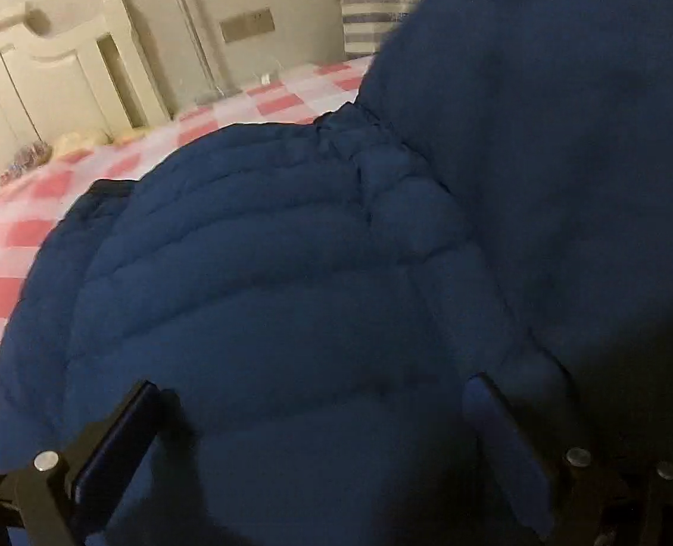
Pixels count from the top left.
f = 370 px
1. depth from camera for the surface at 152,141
43.8 centimetres.
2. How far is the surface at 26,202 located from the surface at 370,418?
47.3 centimetres.
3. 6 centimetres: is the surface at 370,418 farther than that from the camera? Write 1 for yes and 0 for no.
1
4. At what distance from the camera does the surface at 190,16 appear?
86.8 centimetres.
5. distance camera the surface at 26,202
33.1 centimetres.
